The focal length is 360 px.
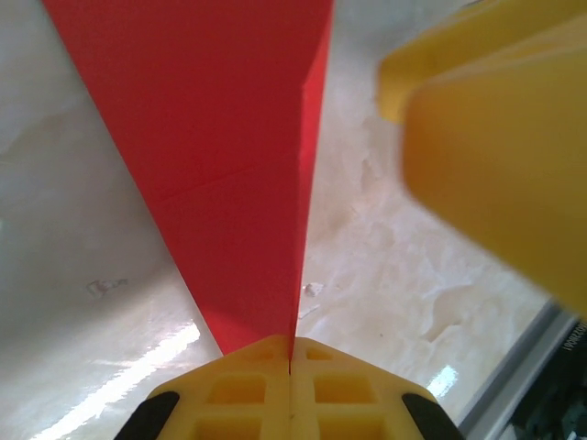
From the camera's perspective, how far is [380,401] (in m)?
0.061

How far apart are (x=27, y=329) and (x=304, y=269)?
96 mm

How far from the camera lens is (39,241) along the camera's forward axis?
10.2 cm

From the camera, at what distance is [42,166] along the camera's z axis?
3.95 inches

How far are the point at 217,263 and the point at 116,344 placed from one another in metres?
0.042

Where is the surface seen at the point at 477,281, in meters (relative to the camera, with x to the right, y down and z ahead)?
(0.117, 0.036, 0.220)

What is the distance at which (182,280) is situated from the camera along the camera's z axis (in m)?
0.125

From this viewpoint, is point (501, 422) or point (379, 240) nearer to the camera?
point (379, 240)

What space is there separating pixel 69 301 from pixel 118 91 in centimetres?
6.5

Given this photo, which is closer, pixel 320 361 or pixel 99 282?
pixel 320 361

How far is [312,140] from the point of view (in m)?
0.141

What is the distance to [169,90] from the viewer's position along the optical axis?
0.371 ft

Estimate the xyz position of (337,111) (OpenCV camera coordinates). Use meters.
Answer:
(0.021, -0.047, 0.150)

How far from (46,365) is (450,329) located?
0.200 metres

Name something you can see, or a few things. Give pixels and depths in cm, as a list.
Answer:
- folded red paper (229,165): 12.4 cm

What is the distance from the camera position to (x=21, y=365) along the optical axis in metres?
0.104

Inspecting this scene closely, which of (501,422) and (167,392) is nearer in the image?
(167,392)

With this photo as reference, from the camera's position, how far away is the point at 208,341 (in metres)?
0.133
